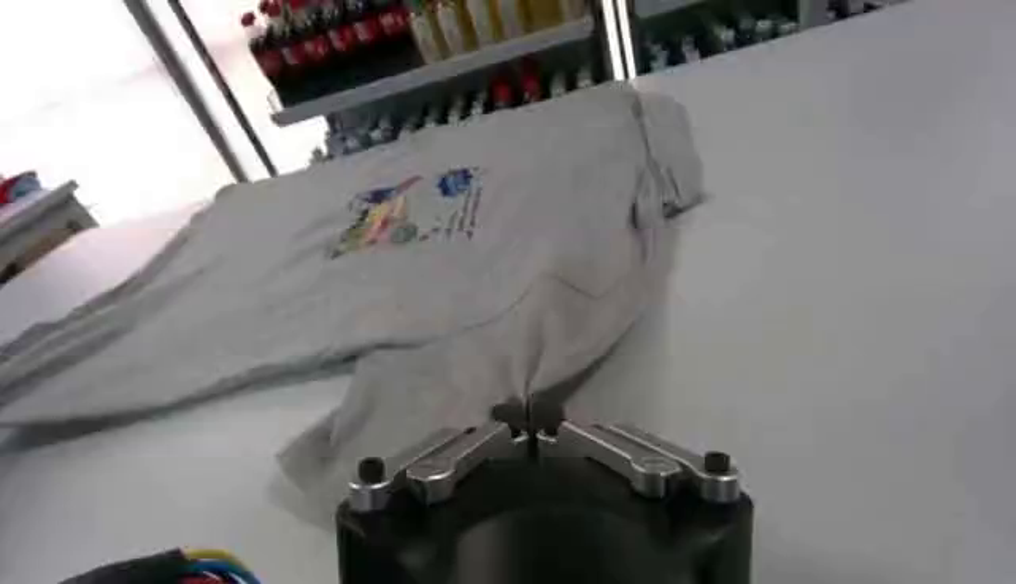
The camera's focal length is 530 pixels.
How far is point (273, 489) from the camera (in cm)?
27.6
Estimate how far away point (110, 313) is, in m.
0.497
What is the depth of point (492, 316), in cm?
32.9
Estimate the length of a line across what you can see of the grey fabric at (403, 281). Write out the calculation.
Actual size ≈ 49.3 cm
Endpoints: (90, 418), (693, 155)
Size in pixels = √((693 − 90)² + (418 − 155)²) = 658 px
